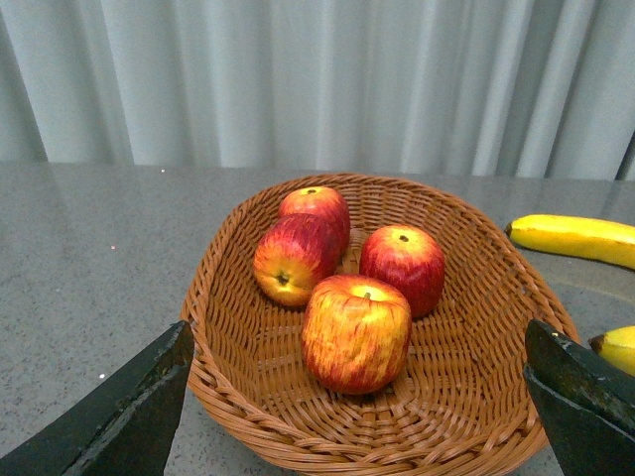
Q: Please report the up or down distance, in the wrist camera image, between the gripper's pointing line and the apple basket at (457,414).
A) 14 cm up B) 14 cm down
A: B
Q: Quick one: depth of the apple basket?
A) 40 cm B) 66 cm C) 24 cm
A: C
Q: If the gripper were to line up with the apple basket, would it shift left or right?
A) right B) left
A: A
